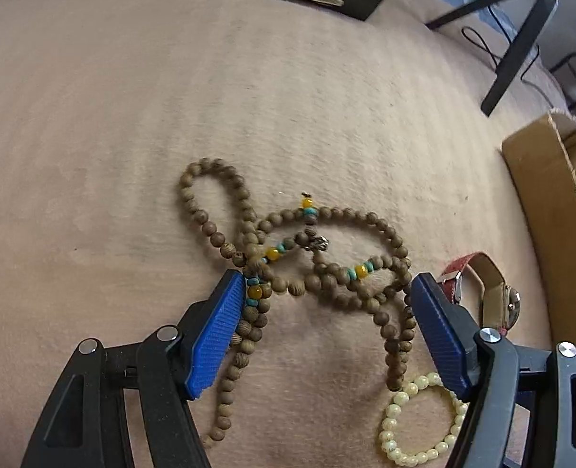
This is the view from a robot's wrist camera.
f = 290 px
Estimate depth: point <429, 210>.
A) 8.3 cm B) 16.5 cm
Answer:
B) 16.5 cm
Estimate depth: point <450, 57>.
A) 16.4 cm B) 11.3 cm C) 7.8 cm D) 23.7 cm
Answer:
D) 23.7 cm
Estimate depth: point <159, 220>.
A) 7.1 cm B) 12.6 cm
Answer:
B) 12.6 cm
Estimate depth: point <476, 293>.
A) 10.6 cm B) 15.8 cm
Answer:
B) 15.8 cm
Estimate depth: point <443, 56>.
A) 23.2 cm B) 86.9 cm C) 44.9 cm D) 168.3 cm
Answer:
A) 23.2 cm
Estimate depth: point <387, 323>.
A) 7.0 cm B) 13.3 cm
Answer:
B) 13.3 cm
